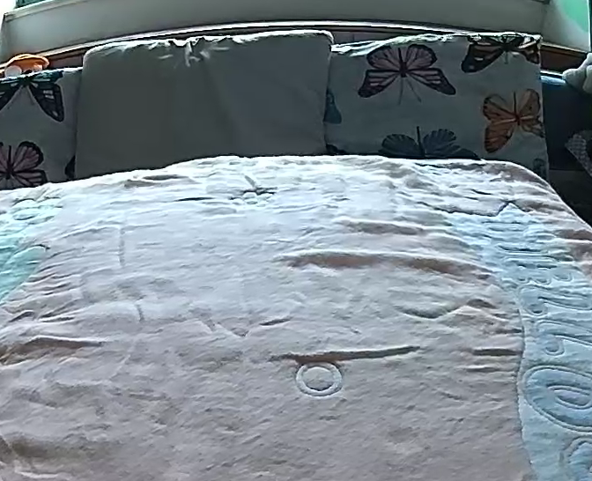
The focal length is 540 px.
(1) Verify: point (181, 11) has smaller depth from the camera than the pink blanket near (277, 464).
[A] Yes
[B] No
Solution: B
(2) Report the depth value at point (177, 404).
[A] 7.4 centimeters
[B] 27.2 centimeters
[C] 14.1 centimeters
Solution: B
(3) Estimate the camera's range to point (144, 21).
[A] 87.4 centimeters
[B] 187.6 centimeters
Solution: B
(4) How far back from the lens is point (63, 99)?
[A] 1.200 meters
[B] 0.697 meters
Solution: A
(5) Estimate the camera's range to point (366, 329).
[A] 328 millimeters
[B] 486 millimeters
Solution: A
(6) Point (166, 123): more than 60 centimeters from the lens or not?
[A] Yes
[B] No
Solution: A
